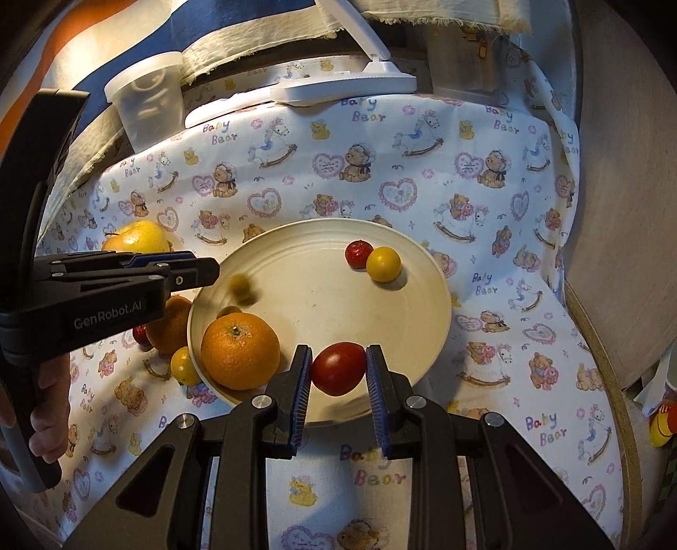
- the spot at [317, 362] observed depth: 0.117 meters
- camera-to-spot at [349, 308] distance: 0.199 meters
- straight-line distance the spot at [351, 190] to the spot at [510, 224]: 0.162 meters
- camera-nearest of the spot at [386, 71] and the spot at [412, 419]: the spot at [412, 419]
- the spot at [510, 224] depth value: 0.213 meters
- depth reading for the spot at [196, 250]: 0.278 meters
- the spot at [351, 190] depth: 0.235 meters
